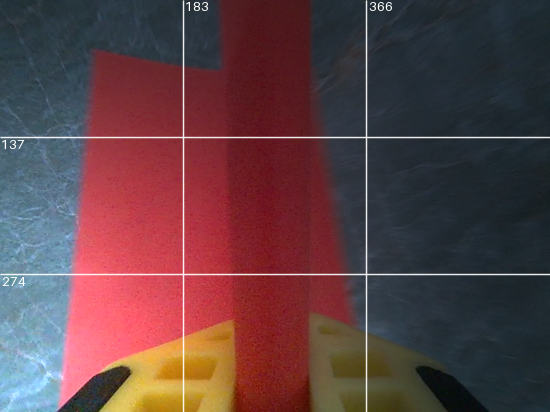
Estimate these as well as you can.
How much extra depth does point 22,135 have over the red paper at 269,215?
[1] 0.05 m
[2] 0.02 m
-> [1] 0.05 m
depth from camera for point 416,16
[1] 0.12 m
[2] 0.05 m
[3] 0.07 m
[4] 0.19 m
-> [1] 0.12 m
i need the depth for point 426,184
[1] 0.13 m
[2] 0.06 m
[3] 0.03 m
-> [1] 0.13 m
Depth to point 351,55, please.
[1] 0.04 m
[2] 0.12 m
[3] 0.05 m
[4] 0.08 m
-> [2] 0.12 m
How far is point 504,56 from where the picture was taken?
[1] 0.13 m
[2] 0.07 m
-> [1] 0.13 m
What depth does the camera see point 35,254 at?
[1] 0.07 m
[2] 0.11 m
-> [2] 0.11 m
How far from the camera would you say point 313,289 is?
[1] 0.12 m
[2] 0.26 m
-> [1] 0.12 m
